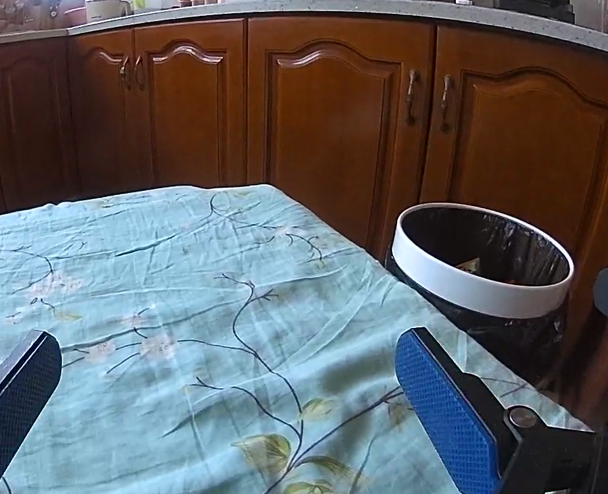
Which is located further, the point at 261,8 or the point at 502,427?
the point at 261,8

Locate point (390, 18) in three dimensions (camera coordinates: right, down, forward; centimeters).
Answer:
(19.5, -44.9, 71.7)

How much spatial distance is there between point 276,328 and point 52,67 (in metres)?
1.55

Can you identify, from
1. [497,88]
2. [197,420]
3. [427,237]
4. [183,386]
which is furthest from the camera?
[497,88]

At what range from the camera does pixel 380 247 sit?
0.95 m

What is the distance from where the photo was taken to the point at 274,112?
0.95 meters

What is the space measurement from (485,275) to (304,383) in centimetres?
33.7

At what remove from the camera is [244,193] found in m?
0.53

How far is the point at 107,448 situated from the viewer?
0.19 meters

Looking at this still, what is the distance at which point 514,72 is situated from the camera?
64.6 centimetres

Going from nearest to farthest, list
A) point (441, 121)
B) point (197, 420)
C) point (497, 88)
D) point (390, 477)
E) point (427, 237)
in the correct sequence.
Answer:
point (390, 477) → point (197, 420) → point (427, 237) → point (497, 88) → point (441, 121)

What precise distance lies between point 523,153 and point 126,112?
1201mm

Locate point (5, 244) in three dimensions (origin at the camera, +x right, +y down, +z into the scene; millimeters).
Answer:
(-328, 3, 364)

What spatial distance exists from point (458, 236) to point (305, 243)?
0.21 meters

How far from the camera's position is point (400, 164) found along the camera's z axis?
33.10 inches

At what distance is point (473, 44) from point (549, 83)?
16.5 centimetres

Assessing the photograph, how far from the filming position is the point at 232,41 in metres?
0.93

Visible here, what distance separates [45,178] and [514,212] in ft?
5.35

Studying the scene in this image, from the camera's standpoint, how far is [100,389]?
225 millimetres

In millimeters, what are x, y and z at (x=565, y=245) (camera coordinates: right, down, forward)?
(547, 8, 716)

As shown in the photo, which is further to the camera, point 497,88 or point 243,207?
point 497,88

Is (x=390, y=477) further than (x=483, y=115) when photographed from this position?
No

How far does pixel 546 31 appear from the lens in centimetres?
55.4
